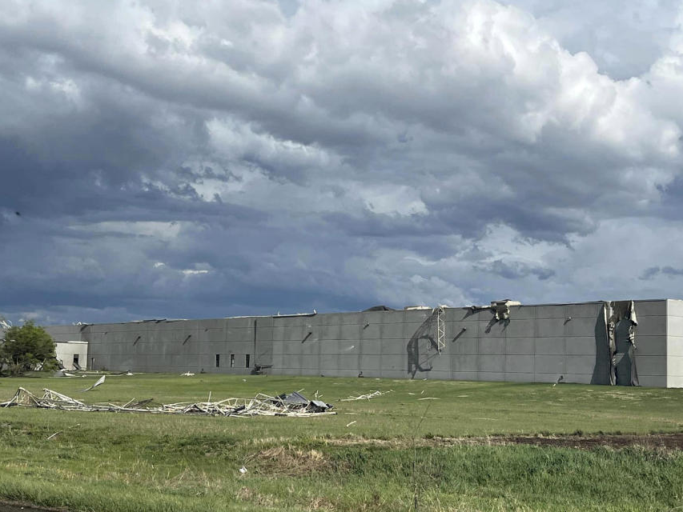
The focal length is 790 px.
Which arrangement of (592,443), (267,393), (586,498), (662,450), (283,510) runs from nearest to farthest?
(283,510)
(586,498)
(662,450)
(592,443)
(267,393)

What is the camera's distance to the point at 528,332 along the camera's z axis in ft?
251

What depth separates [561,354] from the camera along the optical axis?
73974mm

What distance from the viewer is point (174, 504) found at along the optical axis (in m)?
13.3

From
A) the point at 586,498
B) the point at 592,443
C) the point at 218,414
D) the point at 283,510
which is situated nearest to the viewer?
the point at 283,510

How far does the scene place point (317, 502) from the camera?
1474 cm

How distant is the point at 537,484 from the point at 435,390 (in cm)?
5360

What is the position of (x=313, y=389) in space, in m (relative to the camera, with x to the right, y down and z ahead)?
(-2.63, 12.55, 74.07)

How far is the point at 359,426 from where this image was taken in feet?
95.4

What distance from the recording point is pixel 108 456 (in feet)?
69.7

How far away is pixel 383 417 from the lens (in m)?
35.1

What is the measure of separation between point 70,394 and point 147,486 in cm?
4171

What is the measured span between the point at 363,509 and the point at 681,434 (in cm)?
1965

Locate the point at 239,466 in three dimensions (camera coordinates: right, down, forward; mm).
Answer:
(-2626, 5435, 20384)

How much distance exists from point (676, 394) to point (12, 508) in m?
57.2

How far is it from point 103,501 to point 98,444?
1000 centimetres

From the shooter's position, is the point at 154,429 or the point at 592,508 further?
the point at 154,429

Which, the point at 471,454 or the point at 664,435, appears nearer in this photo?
the point at 471,454

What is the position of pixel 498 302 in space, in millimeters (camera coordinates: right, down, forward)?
(15779, 4716, 78763)

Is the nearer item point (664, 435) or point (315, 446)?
point (315, 446)

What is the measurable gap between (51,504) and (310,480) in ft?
19.1

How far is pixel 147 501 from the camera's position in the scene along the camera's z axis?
1354cm

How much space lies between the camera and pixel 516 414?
39457 mm
